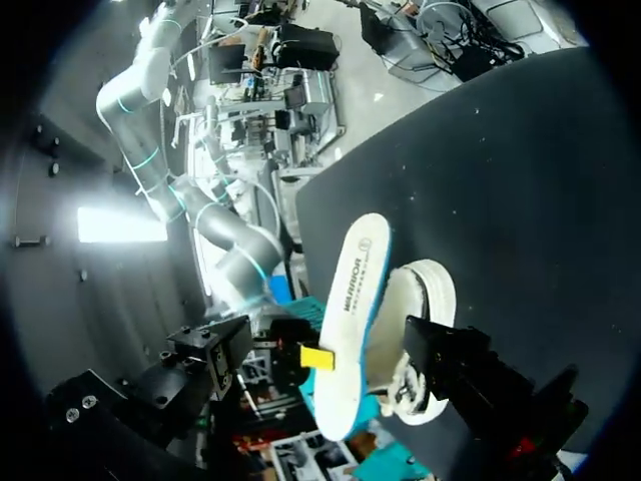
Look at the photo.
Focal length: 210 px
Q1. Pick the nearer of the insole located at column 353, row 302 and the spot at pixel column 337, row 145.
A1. insole located at column 353, row 302

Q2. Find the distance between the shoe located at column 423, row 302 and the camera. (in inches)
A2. 7.8

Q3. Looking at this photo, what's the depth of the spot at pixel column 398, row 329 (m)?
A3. 0.236

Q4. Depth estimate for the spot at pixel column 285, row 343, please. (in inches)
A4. 10.1

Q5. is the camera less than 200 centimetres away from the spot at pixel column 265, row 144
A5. nope

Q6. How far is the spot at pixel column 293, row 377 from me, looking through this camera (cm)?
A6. 27.2

